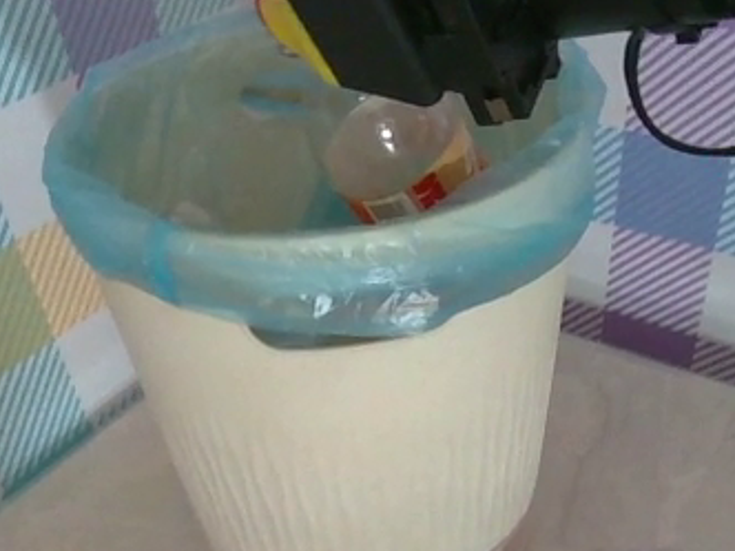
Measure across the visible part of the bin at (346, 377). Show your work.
Real size ≈ 21.9 cm
Opposite edges: (112, 310), (554, 355)
Apparent size = sqrt((554 - 112)^2 + (355 - 310)^2) = 444 px
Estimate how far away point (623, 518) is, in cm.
59.7
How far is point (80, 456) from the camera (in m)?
0.683
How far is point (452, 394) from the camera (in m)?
0.400
